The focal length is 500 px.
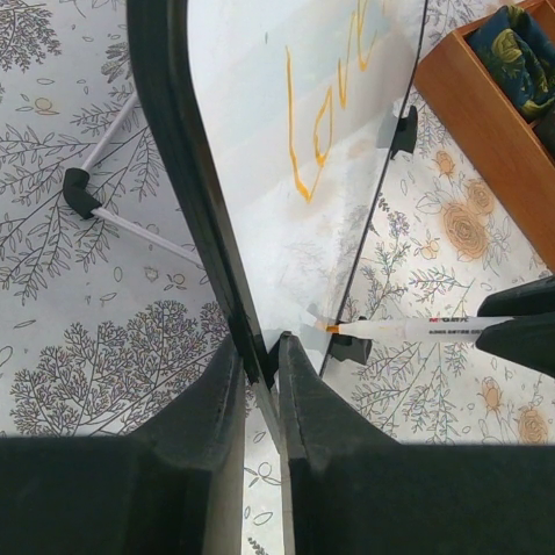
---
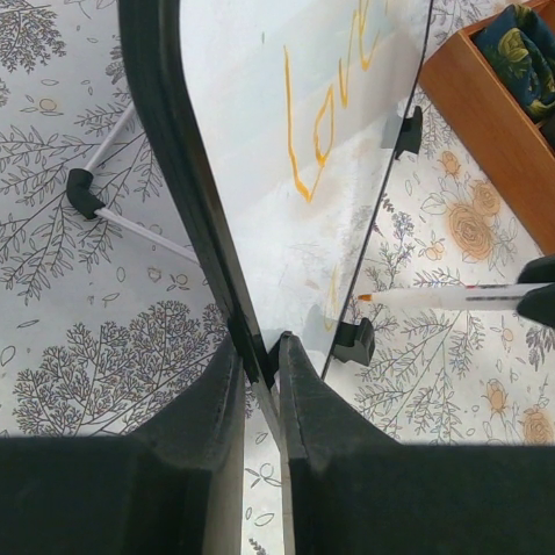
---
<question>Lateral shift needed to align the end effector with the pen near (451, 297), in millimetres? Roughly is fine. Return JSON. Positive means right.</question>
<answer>{"right_mm": 75}</answer>
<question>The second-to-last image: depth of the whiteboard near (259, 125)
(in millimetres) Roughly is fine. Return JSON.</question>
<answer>{"answer_mm": 100}</answer>
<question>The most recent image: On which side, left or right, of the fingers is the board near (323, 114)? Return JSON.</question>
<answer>{"answer": "right"}</answer>
